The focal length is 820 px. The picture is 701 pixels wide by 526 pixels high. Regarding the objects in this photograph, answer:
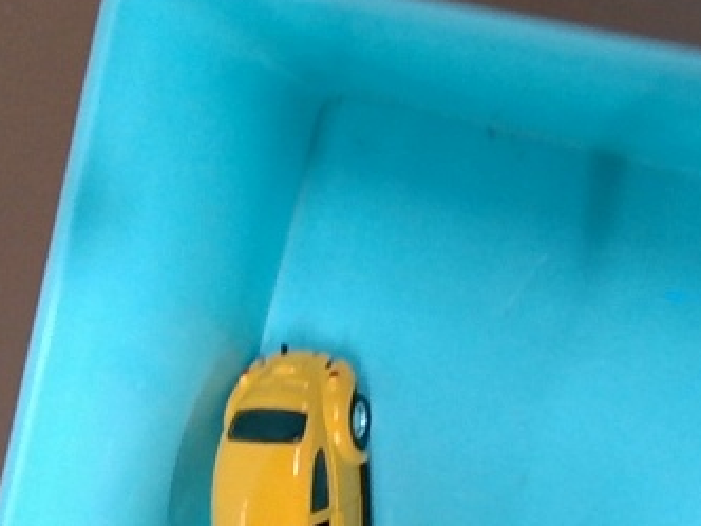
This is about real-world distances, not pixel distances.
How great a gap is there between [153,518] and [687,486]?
0.168 meters

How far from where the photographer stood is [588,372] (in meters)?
0.248

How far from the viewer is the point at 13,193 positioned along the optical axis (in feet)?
1.112

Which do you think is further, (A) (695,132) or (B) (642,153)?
(B) (642,153)

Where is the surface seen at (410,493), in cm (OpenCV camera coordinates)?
(2.0, 7.7, 27.1)

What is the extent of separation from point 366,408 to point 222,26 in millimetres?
129

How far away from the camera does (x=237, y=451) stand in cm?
25.8

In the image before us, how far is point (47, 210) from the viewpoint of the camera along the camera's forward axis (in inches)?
13.09

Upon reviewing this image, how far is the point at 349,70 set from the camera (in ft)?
0.833

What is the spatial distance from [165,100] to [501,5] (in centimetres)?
11.1

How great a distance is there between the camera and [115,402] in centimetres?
23.7

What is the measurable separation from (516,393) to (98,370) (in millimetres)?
126

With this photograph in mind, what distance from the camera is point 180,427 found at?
26.6cm

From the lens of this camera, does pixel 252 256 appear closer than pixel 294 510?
No

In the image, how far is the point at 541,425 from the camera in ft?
0.832

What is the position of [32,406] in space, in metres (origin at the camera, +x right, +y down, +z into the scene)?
(-0.079, 0.036, 0.209)

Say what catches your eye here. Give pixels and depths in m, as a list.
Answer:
- car [294,505]: 0.250 m

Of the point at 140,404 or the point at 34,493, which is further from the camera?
the point at 140,404
